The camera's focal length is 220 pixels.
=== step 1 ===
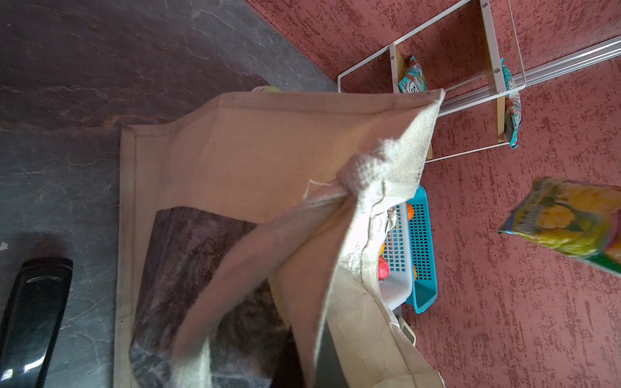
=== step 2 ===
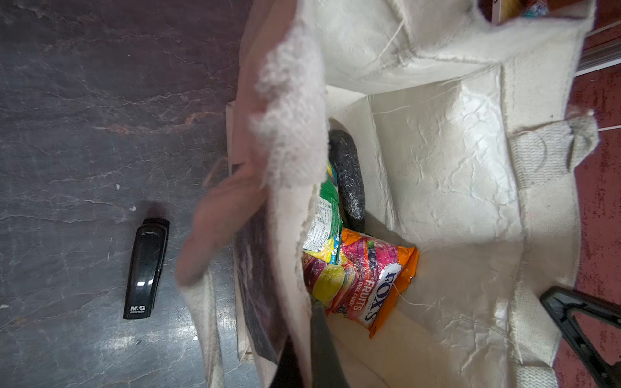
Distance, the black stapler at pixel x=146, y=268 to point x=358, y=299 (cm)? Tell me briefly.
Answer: 24.2 cm
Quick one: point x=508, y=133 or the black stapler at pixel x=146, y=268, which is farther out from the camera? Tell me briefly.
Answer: It's the black stapler at pixel x=146, y=268.
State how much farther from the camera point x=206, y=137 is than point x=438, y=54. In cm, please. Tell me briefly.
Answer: Around 19.7 cm deeper.
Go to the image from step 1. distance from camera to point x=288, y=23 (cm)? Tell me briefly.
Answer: Roughly 46.9 cm from the viewpoint.
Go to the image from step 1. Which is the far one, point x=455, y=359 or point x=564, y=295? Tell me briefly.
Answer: That would be point x=455, y=359.
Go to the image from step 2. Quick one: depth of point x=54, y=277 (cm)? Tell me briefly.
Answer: Estimated at 23.7 cm.
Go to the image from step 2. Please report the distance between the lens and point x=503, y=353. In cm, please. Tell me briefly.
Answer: It's 17.9 cm away.
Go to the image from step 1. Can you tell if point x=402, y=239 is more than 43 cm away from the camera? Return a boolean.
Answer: true
